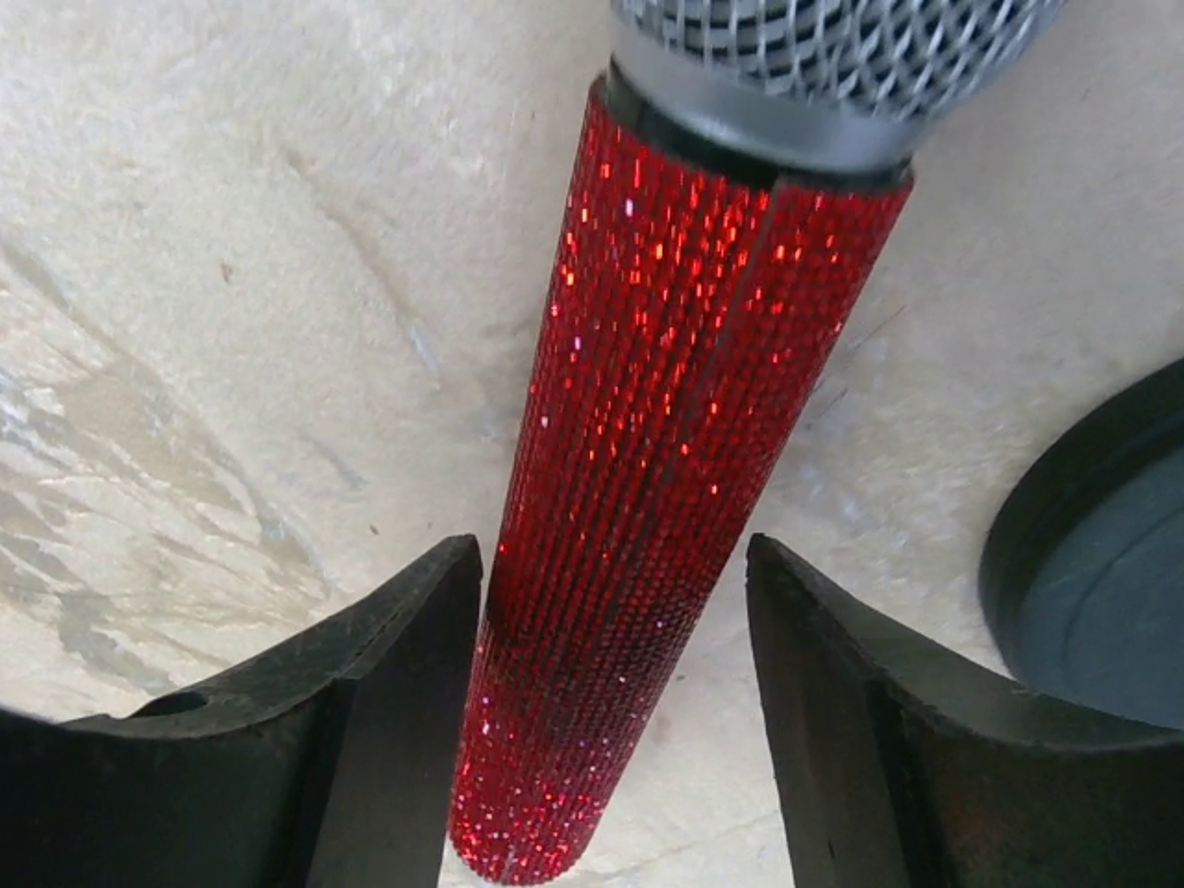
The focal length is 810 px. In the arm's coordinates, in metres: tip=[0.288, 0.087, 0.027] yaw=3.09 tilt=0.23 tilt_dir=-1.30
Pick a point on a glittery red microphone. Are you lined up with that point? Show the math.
Glittery red microphone: pixel (742, 180)
Where the gripper would land: (607, 597)
Gap right in the picture ≈ 0.016 m
Gap up in the picture ≈ 0.081 m
Picture right, in the arm's axes = (cos(yaw), sin(yaw)) = (cos(3.09), sin(3.09)) = (-0.999, 0.052)
Picture up, in the arm's axes = (-sin(yaw), cos(yaw)) = (-0.052, -0.999)
Move = gap right * picture right + gap up * picture up = 0.016 * (-0.999, 0.052) + 0.081 * (-0.052, -0.999) = (-0.020, -0.080) m
Goal = tip + move = (0.288, 0.087) + (-0.020, -0.080) = (0.268, 0.007) m
Distance to move = sqrt((-0.020)^2 + (-0.080)^2) = 0.082 m
Lined up (within 0.02 m)? 0.082 >= 0.02, so no
